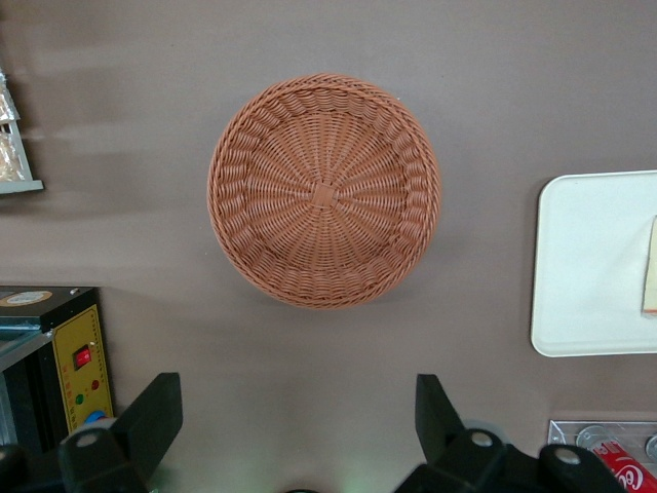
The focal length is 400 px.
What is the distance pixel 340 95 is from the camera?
478 millimetres

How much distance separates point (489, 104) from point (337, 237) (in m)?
0.27

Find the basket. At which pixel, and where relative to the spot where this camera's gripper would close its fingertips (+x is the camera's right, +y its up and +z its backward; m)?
[323, 189], offset (0.002, 0.137, -0.376)

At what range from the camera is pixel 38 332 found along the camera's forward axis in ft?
1.58

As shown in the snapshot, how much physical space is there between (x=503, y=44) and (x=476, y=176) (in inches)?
6.51

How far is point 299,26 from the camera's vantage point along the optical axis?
1.659 ft

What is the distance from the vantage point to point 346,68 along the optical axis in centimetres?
51.5

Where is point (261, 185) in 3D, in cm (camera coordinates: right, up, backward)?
(-9.5, 9.1, -54.3)

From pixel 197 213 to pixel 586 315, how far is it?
58.4 centimetres

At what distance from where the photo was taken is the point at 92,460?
9.6 cm

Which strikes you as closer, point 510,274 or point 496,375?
point 510,274

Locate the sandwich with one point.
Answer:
(652,267)

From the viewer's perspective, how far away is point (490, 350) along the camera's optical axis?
0.60m

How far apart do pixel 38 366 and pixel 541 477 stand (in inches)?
22.71

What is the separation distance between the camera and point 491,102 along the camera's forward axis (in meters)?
0.52

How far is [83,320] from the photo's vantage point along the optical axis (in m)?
0.56

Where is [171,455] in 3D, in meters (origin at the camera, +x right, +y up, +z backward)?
(-0.269, -0.343, -0.667)

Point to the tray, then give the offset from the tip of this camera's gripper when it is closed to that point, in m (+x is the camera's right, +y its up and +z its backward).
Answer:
(590,267), offset (0.380, 0.030, -0.398)

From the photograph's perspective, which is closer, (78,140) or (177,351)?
(78,140)

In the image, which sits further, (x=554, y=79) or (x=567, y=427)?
(x=567, y=427)
